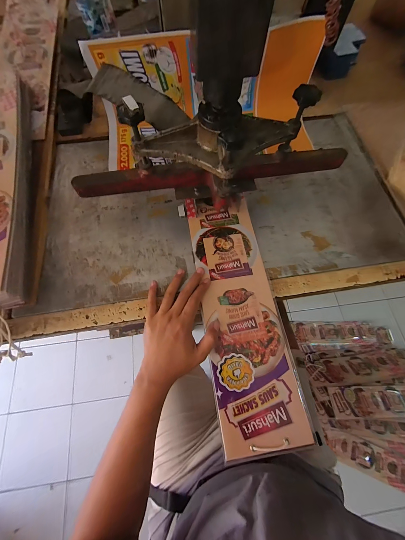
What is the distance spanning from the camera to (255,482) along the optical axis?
1.049 ft

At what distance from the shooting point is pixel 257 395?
1.071ft

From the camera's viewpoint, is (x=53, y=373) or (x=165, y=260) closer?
(x=165, y=260)

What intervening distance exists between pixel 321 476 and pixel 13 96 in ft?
3.320

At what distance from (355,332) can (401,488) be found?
707 mm

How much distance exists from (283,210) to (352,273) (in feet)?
0.579

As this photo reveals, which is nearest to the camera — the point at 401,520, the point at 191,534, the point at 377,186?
the point at 191,534

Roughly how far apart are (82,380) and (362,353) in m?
1.517

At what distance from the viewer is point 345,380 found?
3.407 ft

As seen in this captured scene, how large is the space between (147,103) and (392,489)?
1801mm

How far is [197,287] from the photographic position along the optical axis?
372 millimetres

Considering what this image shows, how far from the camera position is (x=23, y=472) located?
39.92 inches

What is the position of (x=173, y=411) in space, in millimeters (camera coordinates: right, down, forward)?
(-67, 327, 506)

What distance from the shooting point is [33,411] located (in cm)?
109.8

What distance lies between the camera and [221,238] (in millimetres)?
422

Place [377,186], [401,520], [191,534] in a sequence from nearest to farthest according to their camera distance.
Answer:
[191,534]
[377,186]
[401,520]

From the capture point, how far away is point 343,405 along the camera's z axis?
0.984m

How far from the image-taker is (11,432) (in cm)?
105.2

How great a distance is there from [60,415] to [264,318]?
1.266 m

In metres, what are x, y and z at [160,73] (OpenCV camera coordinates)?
(-0.091, -0.424, 0.473)

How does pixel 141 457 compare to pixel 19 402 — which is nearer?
pixel 141 457

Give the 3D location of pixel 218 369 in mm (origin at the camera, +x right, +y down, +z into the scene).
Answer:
(25, 154, 339)

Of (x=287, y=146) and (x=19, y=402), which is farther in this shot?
(x=19, y=402)
